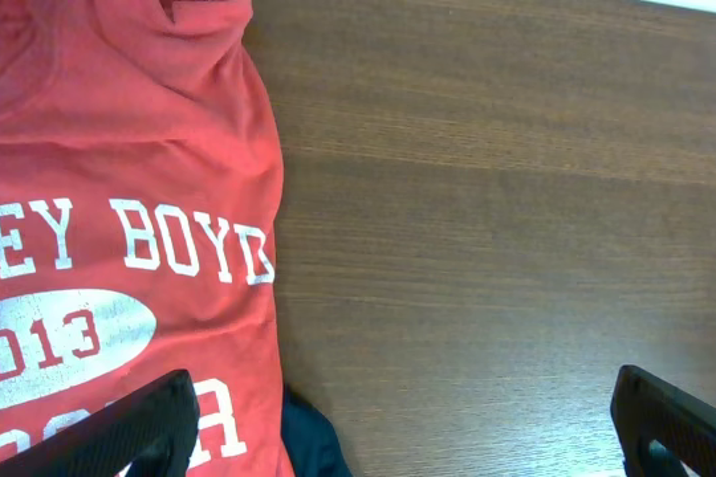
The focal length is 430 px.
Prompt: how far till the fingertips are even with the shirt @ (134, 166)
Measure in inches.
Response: 6.6 in.

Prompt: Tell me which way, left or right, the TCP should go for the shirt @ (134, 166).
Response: Left.

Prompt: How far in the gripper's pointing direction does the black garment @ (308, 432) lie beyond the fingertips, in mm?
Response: 127 mm.

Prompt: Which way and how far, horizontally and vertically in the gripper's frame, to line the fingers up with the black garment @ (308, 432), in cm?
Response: Left by 6.6 cm, down by 16.7 cm.

